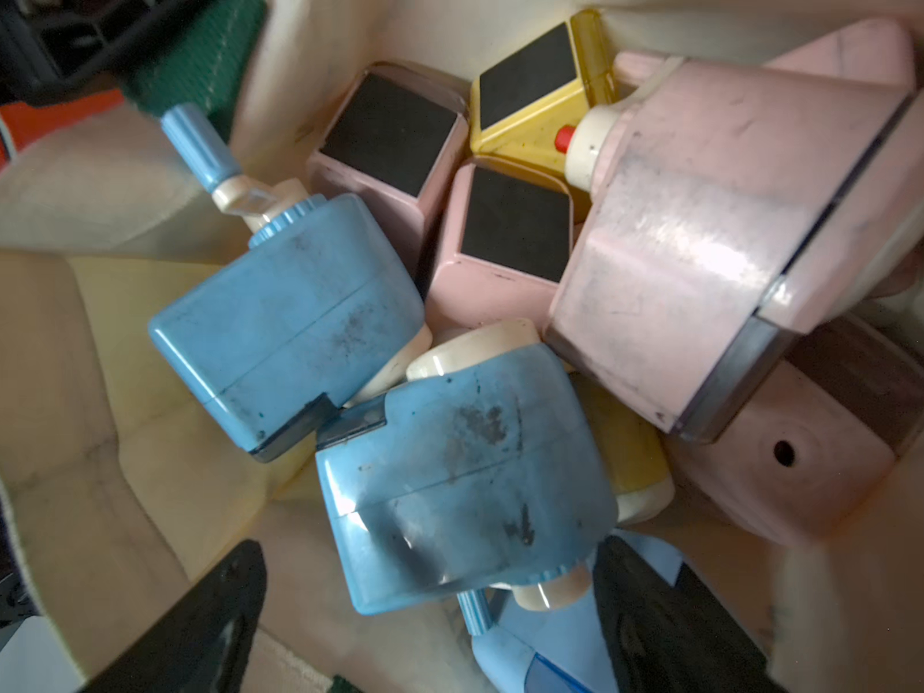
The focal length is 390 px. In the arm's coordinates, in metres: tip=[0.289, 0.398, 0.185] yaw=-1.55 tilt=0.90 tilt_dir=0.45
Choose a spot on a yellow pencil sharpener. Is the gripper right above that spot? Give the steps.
Yellow pencil sharpener: pixel (533, 94)
Where the gripper would land: (459, 550)
Gap right in the image ≈ 0.030 m
Gap up in the image ≈ 0.149 m
Image right, in the arm's axes = (cos(yaw), sin(yaw)) = (cos(-1.55), sin(-1.55)) = (0.021, -1.000)
Image up, in the arm's axes = (-sin(yaw), cos(yaw)) = (1.000, 0.021)
Move = gap right * image right + gap up * image up = 0.030 * (0.021, -1.000) + 0.149 * (1.000, 0.021) = (0.150, -0.027) m
Goal = tip + move = (0.289, 0.398) + (0.150, -0.027) = (0.439, 0.371) m
Length of the move = sqrt(0.150^2 + (-0.027)^2) = 0.152 m
Lined up (within 0.02 m)? 0.152 >= 0.02, so no
